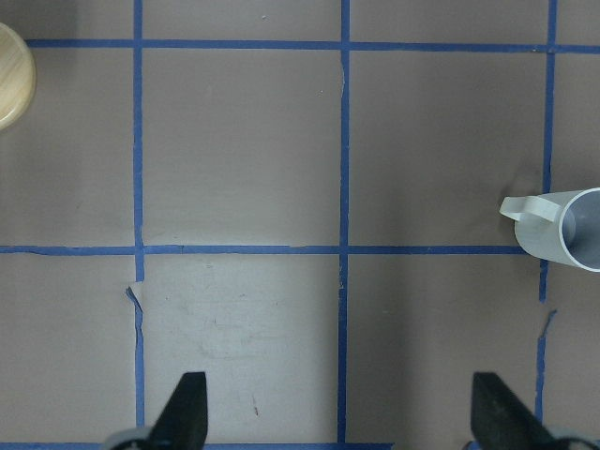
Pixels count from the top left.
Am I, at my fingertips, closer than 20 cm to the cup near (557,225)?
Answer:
No.
